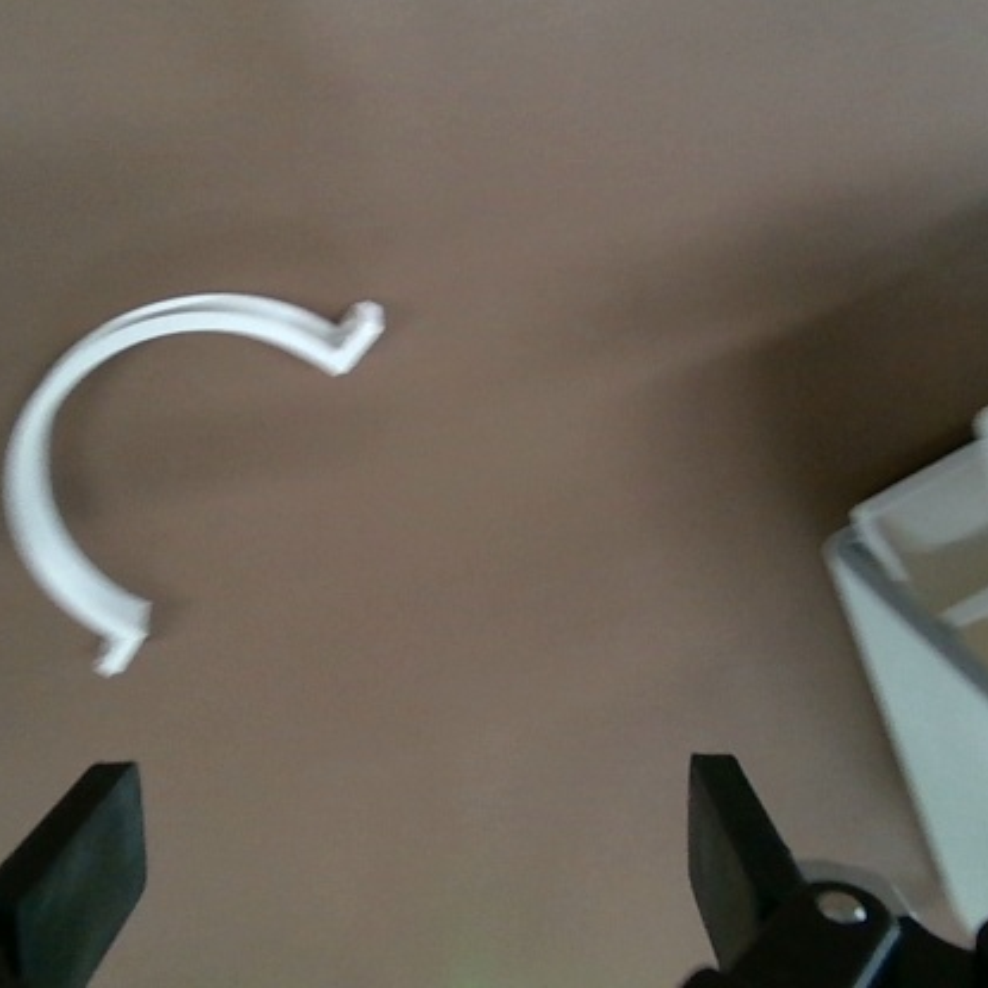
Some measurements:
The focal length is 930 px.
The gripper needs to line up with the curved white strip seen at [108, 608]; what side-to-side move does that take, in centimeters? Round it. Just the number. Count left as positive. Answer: +15
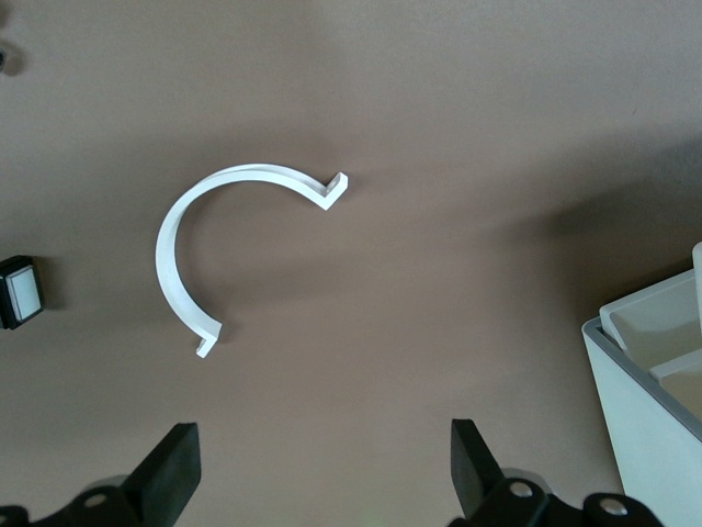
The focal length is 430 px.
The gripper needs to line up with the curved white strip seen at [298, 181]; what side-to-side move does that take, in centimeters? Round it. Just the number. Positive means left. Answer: +3
